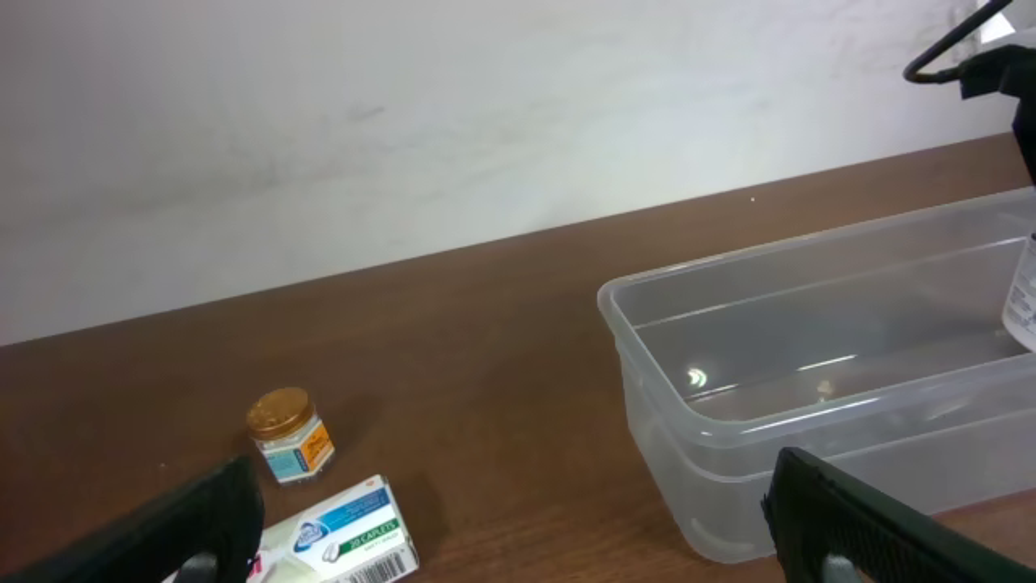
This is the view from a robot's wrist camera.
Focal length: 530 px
Q: What's the camera depth reading for the jar (millimeters)?
A: ~313 mm
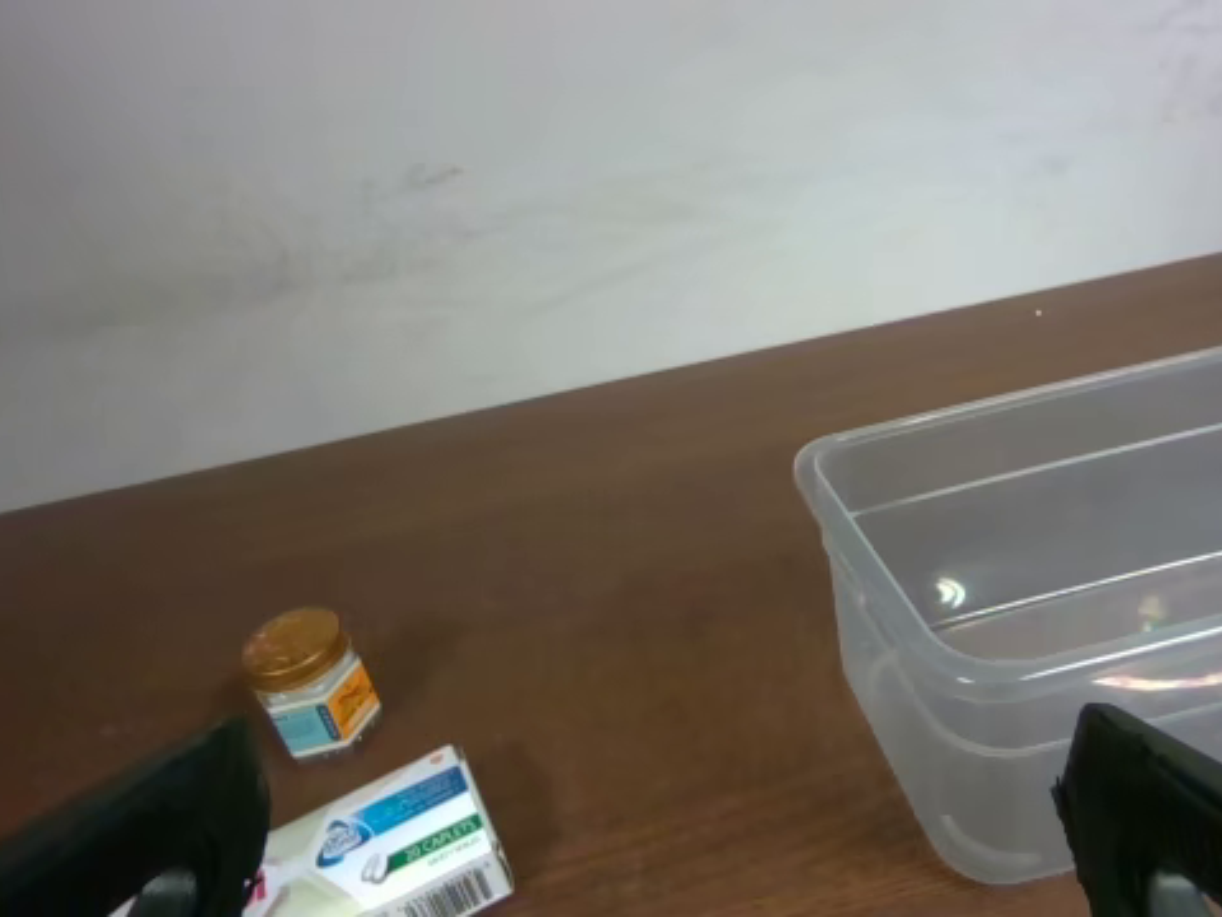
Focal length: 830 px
Q: What's the camera depth reading for the jar (millimeters)?
A: ~313 mm
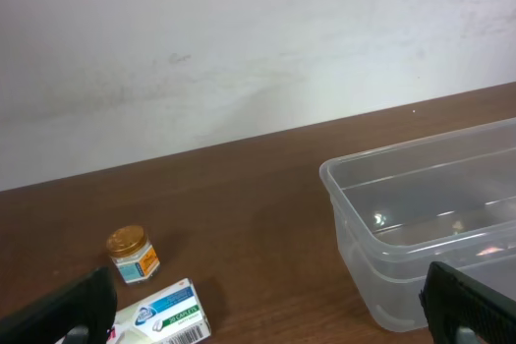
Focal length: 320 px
Q: What's the camera depth reading for the container at (464, 198) (millimeters)?
A: ~347 mm
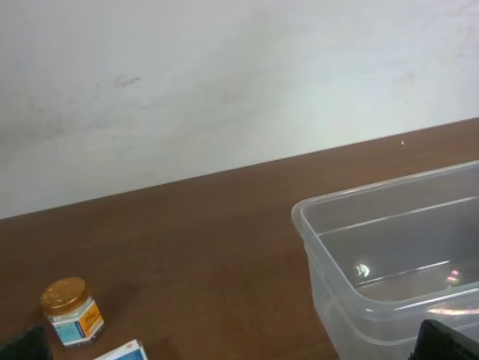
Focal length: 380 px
Q: What's the camera depth reading for the container at (413, 237) (millimeters)?
A: ~335 mm
